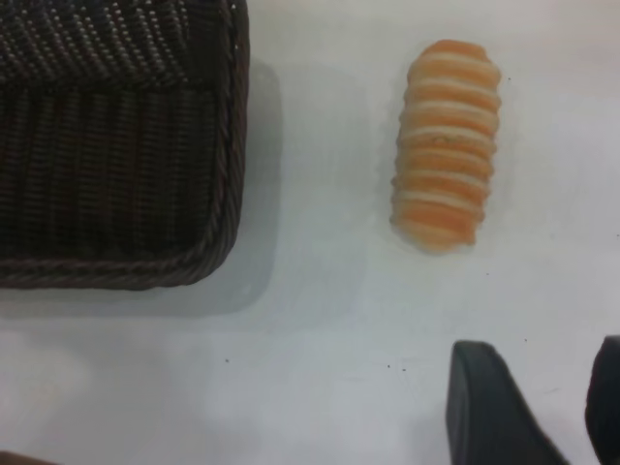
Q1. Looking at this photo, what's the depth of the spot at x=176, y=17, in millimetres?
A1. Approx. 389 millimetres

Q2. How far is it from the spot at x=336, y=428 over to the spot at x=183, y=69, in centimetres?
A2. Approx. 26.9 centimetres

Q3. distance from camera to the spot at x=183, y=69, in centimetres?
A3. Approx. 42.5 centimetres

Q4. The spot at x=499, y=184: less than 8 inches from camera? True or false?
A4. False

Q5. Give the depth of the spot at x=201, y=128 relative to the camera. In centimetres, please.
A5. Approx. 42.8 centimetres

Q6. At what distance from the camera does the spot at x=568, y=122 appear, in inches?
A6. Approx. 16.2 inches

